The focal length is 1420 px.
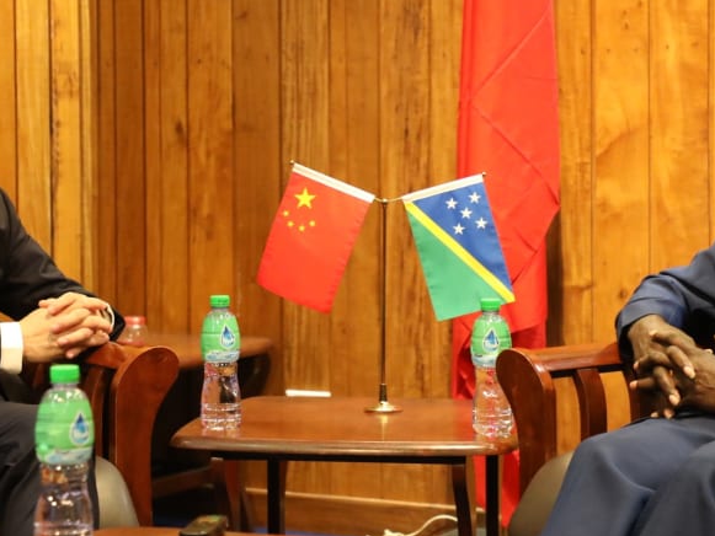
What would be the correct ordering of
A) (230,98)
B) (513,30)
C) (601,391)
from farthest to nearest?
1. (230,98)
2. (513,30)
3. (601,391)

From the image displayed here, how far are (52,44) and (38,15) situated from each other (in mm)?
102

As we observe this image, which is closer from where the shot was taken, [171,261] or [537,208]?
[537,208]

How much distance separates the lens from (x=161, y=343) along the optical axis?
3884 millimetres

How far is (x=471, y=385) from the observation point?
3.51 meters

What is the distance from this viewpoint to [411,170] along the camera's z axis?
3.82 m

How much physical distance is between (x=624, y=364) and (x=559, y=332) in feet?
2.99

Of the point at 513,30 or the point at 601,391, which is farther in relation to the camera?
the point at 513,30

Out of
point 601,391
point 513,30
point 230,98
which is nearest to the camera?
point 601,391

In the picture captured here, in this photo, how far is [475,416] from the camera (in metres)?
2.97

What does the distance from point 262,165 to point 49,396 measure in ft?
6.42

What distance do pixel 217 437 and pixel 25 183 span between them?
142 centimetres

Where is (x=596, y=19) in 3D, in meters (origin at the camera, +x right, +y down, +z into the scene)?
(0.61, -0.63, 3.58)

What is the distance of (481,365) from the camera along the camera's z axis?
3019 mm

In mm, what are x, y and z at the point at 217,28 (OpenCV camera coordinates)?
(-402, -686, 4041)

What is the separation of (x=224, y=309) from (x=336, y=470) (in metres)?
1.05

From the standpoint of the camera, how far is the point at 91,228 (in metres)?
4.21

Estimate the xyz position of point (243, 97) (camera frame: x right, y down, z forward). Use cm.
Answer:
(-33, -49, 403)

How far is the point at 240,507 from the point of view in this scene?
3.18m

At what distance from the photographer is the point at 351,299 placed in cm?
392

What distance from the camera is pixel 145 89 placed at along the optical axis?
415cm

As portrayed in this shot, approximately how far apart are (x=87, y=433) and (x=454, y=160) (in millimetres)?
1847
